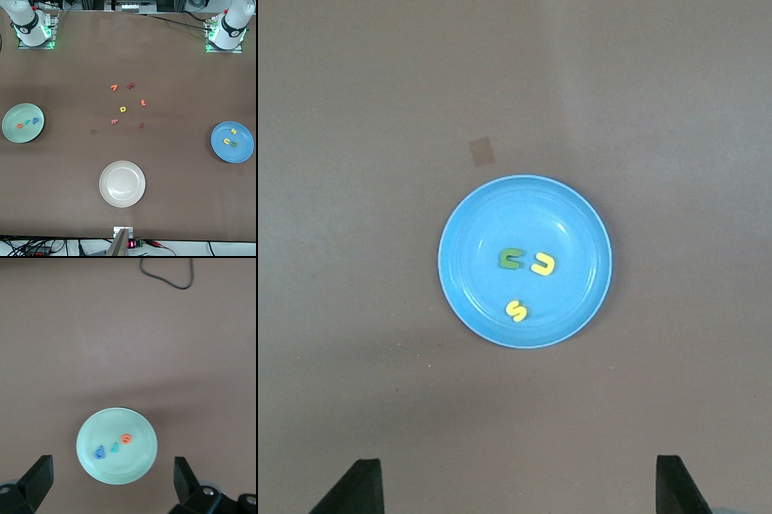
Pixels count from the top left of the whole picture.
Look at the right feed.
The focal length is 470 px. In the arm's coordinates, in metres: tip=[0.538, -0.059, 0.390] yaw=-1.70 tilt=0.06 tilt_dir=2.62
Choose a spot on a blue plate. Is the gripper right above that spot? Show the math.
Blue plate: pixel (466, 228)
Spot straight below the gripper: (550, 298)
Offset right in the image ≈ -0.096 m
Offset up in the image ≈ 0.084 m
Image right, in the arm's axes = (cos(yaw), sin(yaw)) = (cos(-1.70), sin(-1.70)) = (-0.129, -0.992)
Image up, in the arm's axes = (-sin(yaw), cos(yaw)) = (0.992, -0.129)
Move = offset right × image right + offset up × image up = -0.096 × (-0.129, -0.992) + 0.084 × (0.992, -0.129) = (0.096, 0.084) m
Target = tip + move = (0.538, -0.059) + (0.096, 0.084) = (0.634, 0.025) m
Distance to move = √(0.096² + 0.084²) = 0.128 m
Lined up (within 0.02 m)? 0.128 ≥ 0.02, so no
